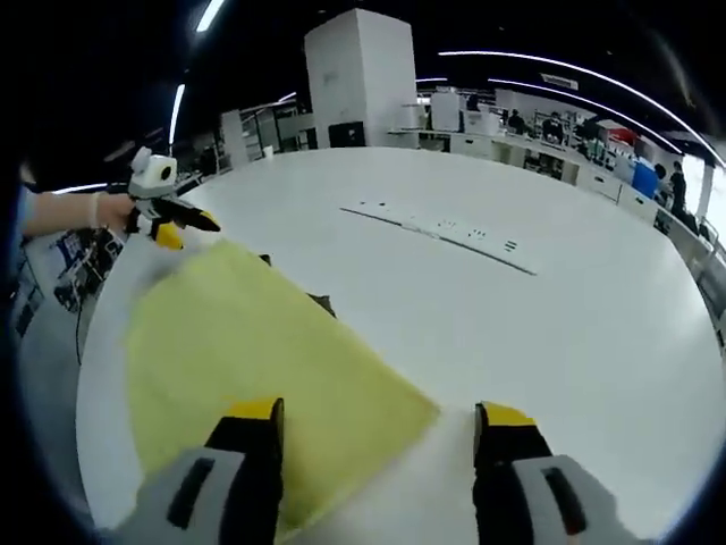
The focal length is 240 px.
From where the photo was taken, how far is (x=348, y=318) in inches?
7.51

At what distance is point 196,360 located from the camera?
0.157 m

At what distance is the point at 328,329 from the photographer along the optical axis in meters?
0.178

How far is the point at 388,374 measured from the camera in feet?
0.481

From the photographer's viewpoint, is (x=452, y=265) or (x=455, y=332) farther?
(x=452, y=265)

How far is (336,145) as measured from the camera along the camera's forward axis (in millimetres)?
2310

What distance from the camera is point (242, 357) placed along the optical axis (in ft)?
0.526

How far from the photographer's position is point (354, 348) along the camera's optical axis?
0.540ft

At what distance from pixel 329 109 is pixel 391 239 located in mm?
2887

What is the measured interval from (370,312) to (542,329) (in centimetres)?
14.6

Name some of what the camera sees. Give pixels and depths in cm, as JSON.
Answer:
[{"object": "template", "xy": [322, 303], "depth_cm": 20.2}]

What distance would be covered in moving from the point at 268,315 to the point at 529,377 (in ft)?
0.695

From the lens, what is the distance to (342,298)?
21.0 cm

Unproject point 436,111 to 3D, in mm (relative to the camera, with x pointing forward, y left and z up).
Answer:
(1613, -533, 1546)

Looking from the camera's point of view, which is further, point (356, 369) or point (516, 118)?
point (516, 118)

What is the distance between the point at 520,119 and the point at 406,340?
5.626 m

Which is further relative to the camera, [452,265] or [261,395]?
[452,265]

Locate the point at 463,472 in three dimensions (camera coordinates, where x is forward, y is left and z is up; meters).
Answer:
(0.095, -0.048, -0.098)
